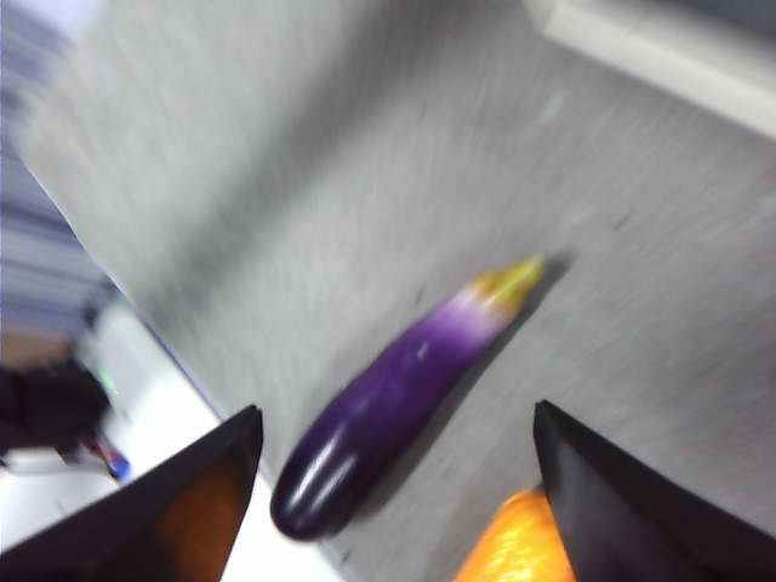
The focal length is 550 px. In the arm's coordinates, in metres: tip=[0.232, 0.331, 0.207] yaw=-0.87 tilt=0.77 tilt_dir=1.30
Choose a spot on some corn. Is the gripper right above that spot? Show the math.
Corn: pixel (515, 547)
Where the gripper would land: (568, 424)
Error right in the image ≈ -0.017 m
Error up in the image ≈ -0.051 m
Image right, in the arm's axes = (cos(yaw), sin(yaw)) = (cos(-0.87), sin(-0.87)) = (0.645, -0.764)
Image up, in the arm's axes = (-sin(yaw), cos(yaw)) = (0.764, 0.645)
Move = error right × image right + error up × image up = -0.017 × (0.645, -0.764) + (-0.051) × (0.764, 0.645) = (-0.050, -0.020) m
Goal = tip + move = (0.232, 0.331) + (-0.050, -0.020) = (0.182, 0.311) m
Length of the move = √((-0.050)² + (-0.020)²) = 0.054 m
Lined up (within 0.02 m)? 0.054 ≥ 0.02, so no
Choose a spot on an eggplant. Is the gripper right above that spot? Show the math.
Eggplant: pixel (388, 393)
Where the gripper would land: (568, 424)
Error right in the image ≈ -0.086 m
Error up in the image ≈ 0.015 m
Image right, in the arm's axes = (cos(yaw), sin(yaw)) = (cos(-0.87), sin(-0.87)) = (0.645, -0.764)
Image up, in the arm's axes = (-sin(yaw), cos(yaw)) = (0.764, 0.645)
Move = error right × image right + error up × image up = -0.086 × (0.645, -0.764) + 0.015 × (0.764, 0.645) = (-0.044, 0.075) m
Goal = tip + move = (0.232, 0.331) + (-0.044, 0.075) = (0.188, 0.406) m
Length of the move = √((-0.044)² + 0.075²) = 0.087 m
Lined up (within 0.02 m)? 0.087 ≥ 0.02, so no
